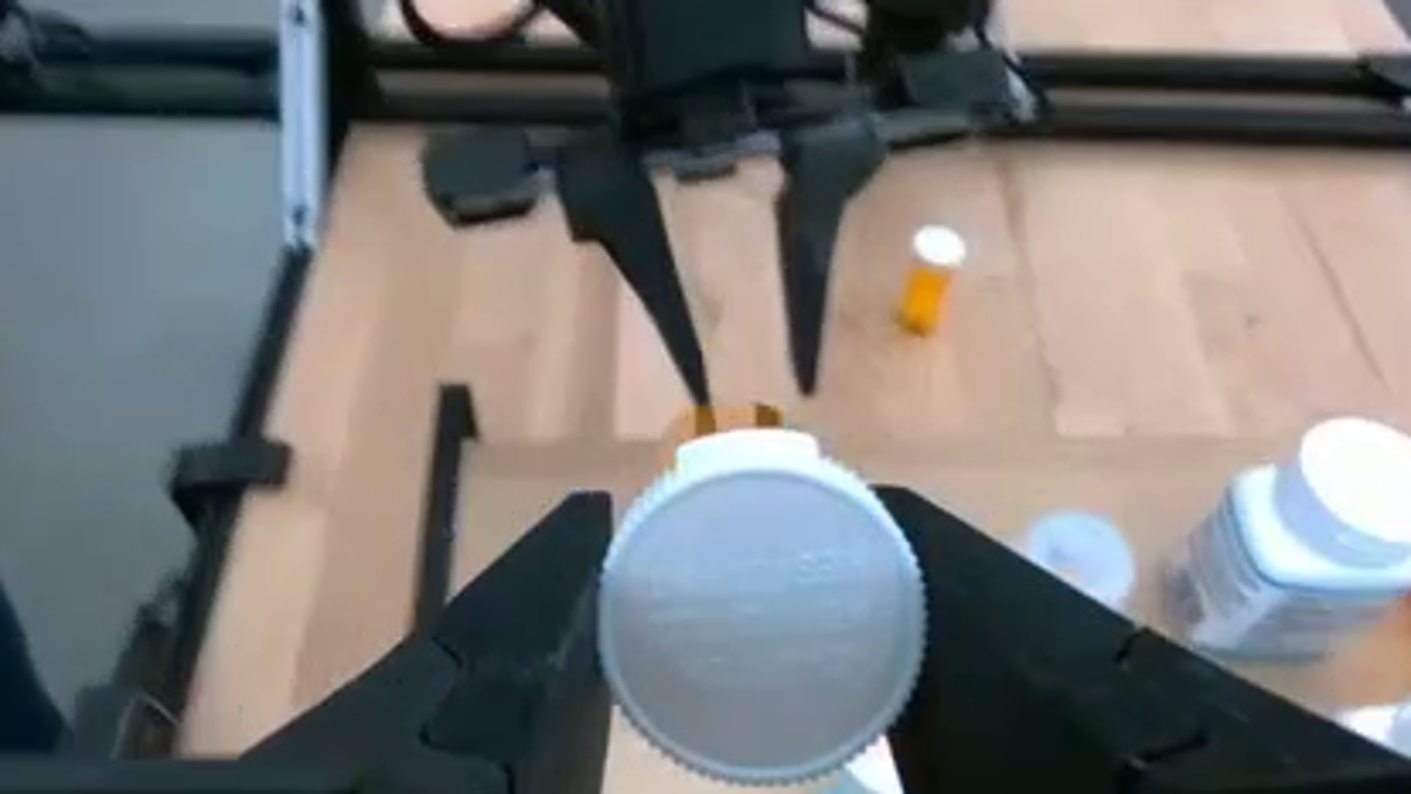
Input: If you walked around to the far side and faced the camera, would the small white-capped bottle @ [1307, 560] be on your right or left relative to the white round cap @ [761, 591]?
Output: left
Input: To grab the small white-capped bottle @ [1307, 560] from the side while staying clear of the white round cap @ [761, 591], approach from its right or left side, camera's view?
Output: right
